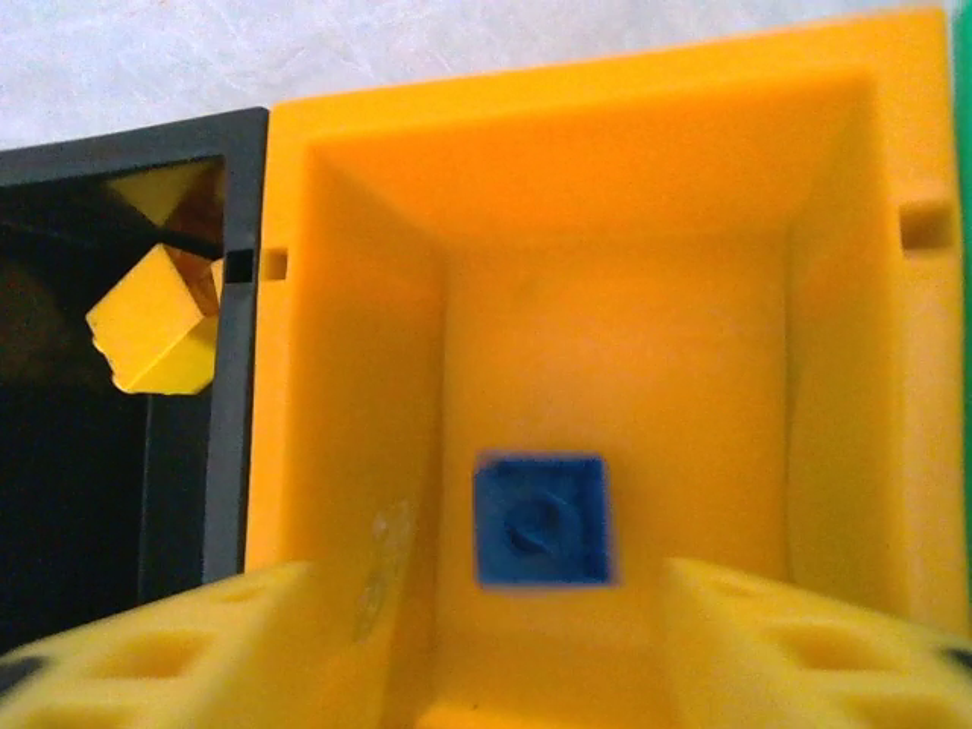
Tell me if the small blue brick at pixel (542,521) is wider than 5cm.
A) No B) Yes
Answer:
A
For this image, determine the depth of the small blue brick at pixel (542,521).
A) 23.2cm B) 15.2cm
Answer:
B
